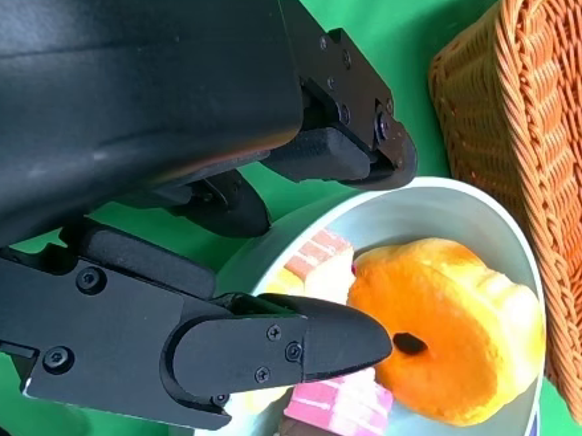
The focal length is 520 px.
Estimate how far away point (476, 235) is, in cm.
25.2
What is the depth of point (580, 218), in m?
0.444
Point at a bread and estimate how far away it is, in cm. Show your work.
Location: (463, 326)
Edges: (421, 240), (487, 418)
Size in the image = √((487 - 421)² + (418 - 240)²) = 190 px
Real size ≈ 9.1 cm
Distance = focal length · real size / size in the image = 520 · 9.1 / 190 = 24.9 cm
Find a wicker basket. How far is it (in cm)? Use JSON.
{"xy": [566, 97], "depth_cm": 39.9}
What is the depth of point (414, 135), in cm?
32.9
